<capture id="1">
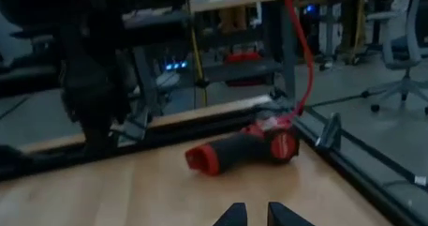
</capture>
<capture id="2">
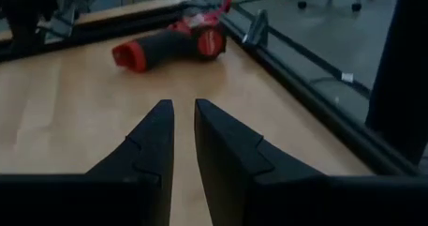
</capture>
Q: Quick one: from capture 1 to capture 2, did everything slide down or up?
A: up
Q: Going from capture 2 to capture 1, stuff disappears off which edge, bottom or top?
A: bottom
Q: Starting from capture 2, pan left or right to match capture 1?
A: left
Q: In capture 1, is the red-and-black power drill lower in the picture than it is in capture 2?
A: yes
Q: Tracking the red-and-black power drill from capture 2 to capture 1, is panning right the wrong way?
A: no
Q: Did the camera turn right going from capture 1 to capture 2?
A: yes
